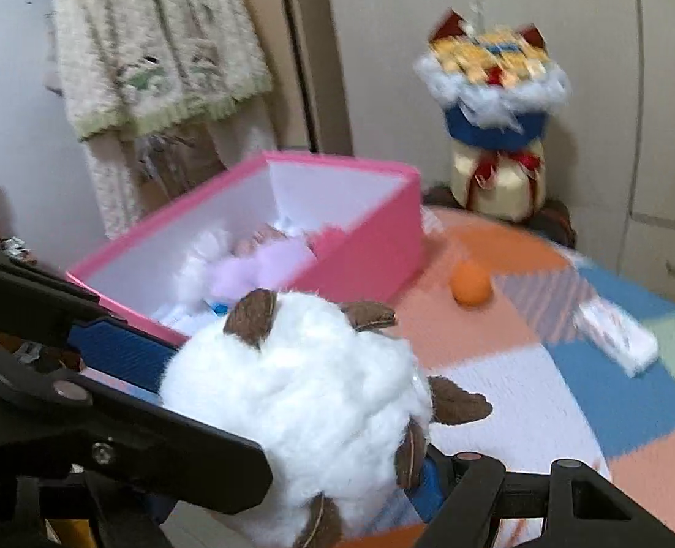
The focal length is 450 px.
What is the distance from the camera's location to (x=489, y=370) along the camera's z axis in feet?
1.154

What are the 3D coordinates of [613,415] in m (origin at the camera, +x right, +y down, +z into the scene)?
(0.219, 0.101, 0.298)

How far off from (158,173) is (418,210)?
1.376 m

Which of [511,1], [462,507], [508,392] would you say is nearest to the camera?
[462,507]

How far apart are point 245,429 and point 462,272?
0.357 meters

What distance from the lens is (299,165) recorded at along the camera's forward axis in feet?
1.693

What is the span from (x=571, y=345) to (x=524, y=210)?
1.732 ft

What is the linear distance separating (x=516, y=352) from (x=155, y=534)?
14.03 inches

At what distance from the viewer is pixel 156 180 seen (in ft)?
5.126

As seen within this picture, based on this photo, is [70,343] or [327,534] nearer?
[327,534]

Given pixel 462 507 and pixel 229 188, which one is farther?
pixel 229 188

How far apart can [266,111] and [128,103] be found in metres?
0.464

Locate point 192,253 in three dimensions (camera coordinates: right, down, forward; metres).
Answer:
(-0.148, -0.023, 0.453)

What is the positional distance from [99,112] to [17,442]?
104.0 centimetres

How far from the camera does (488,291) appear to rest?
417 millimetres

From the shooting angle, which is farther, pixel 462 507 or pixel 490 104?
pixel 490 104

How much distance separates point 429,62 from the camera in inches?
28.63

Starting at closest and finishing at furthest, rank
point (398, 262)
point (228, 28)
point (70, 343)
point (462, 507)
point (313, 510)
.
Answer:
point (462, 507) → point (313, 510) → point (70, 343) → point (398, 262) → point (228, 28)

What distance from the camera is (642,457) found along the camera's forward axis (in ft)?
0.859

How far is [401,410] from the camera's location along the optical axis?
106mm

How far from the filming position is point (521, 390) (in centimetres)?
32.8

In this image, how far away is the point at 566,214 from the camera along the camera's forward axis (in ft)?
2.955

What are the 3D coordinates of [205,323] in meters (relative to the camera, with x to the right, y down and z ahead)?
(-0.130, 0.048, 0.436)
